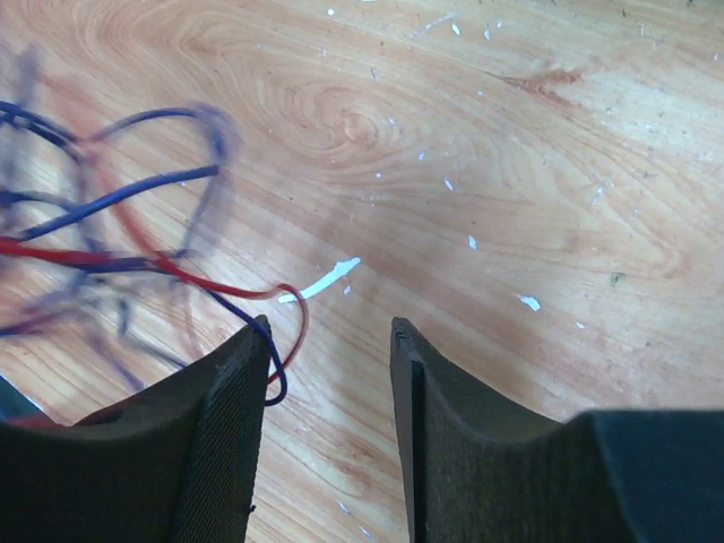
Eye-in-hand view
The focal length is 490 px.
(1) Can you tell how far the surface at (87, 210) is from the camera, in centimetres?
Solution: 21.1
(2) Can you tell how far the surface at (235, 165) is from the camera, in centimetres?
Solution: 18.9
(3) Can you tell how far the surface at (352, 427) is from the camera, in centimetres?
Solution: 16.7
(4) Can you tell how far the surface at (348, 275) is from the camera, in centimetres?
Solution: 17.2
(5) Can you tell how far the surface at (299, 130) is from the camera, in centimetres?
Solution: 18.2
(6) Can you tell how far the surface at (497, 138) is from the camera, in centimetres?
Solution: 16.0
